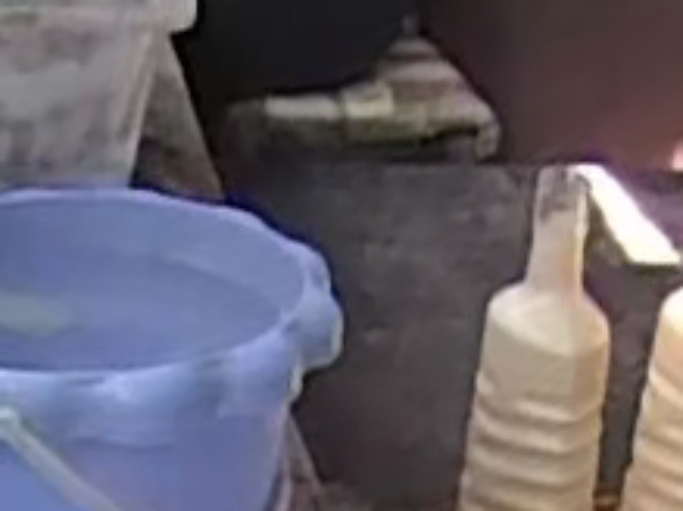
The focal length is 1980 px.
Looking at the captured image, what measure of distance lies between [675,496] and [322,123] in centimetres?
107.5

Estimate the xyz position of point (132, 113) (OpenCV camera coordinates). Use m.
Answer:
(-0.089, -0.061, 0.861)

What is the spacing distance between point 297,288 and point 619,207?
3.996 feet

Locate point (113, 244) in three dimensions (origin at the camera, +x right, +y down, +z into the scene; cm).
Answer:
(-7.7, -0.4, 68.7)

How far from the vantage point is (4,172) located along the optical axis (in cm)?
86.8

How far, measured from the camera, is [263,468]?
0.61m

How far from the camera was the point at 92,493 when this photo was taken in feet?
1.91

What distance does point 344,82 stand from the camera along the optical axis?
237.7cm

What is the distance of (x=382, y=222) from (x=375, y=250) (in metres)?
0.05

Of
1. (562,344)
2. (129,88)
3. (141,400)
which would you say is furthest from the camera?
(562,344)

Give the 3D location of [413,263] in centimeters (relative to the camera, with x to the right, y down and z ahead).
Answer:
(6.4, 0.7, 177.8)

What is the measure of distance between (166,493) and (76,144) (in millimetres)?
321

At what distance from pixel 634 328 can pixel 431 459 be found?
0.682ft

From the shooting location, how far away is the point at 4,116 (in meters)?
0.85

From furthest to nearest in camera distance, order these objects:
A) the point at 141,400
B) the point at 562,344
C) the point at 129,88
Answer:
the point at 562,344 > the point at 129,88 > the point at 141,400

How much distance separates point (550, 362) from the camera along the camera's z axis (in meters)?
1.12

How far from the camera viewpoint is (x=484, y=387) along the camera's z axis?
1.15 m

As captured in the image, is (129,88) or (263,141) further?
(263,141)

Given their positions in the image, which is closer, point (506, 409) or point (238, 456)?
point (238, 456)

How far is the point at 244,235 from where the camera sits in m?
0.69

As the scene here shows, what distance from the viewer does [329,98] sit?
7.409ft

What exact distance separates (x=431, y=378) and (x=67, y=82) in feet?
2.16
